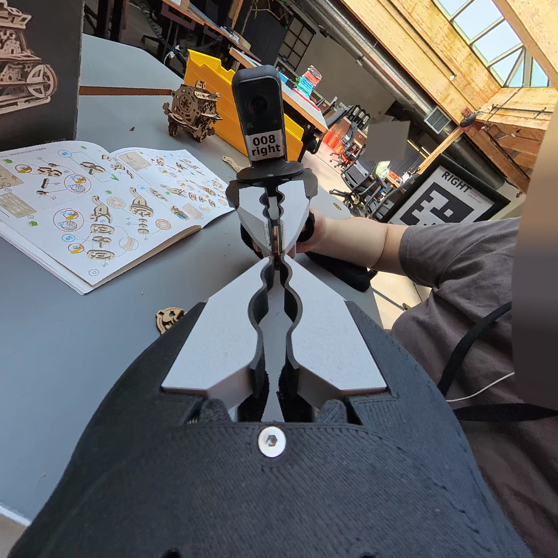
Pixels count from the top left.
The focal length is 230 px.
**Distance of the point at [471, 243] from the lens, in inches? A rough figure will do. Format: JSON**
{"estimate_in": 14}

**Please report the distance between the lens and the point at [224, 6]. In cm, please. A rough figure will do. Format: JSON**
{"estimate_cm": 472}

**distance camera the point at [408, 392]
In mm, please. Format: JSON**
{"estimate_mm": 63}

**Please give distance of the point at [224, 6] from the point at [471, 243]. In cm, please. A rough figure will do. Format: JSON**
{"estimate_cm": 711}

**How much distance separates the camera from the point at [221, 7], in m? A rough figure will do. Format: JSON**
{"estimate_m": 4.71}

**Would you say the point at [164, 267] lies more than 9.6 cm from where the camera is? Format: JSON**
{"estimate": true}

